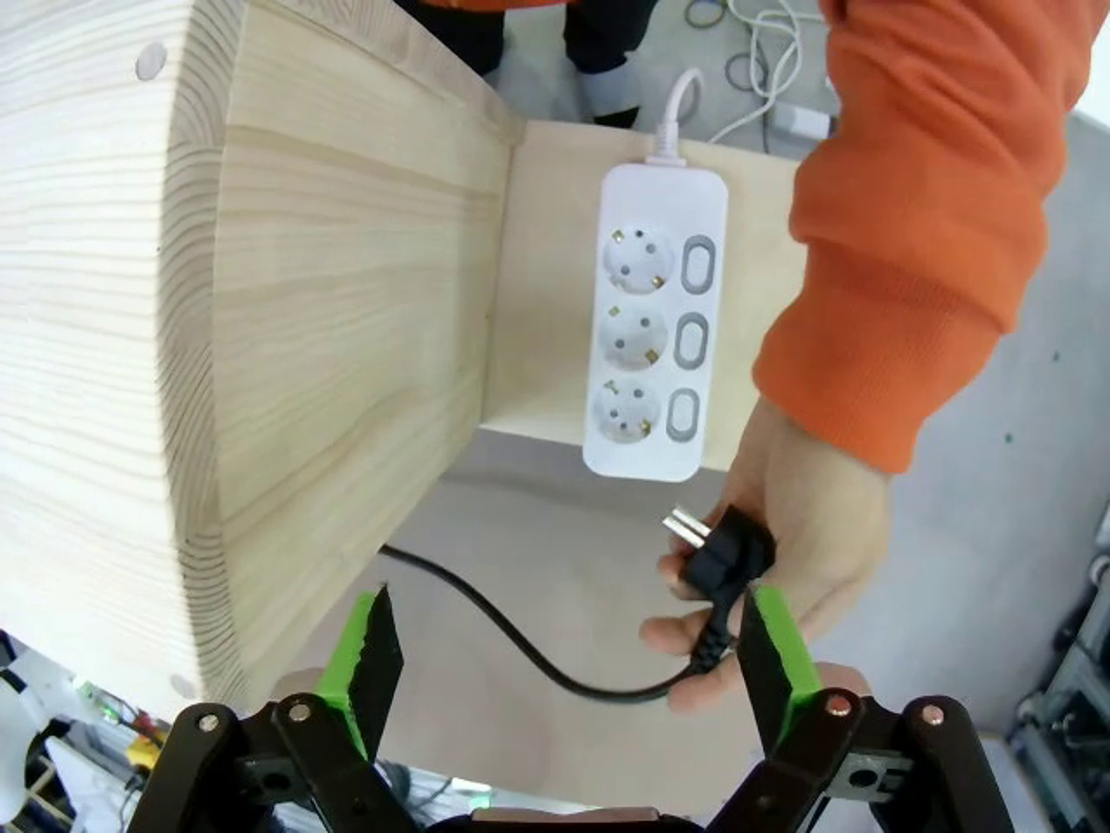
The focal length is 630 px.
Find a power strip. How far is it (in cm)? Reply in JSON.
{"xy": [665, 212], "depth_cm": 32.0}
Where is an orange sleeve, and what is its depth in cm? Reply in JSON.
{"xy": [920, 221], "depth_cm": 18.1}
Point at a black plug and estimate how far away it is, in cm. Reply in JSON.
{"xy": [746, 559], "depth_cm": 25.1}
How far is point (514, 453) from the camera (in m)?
0.469
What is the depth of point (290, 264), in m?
0.147
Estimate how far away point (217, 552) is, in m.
0.133
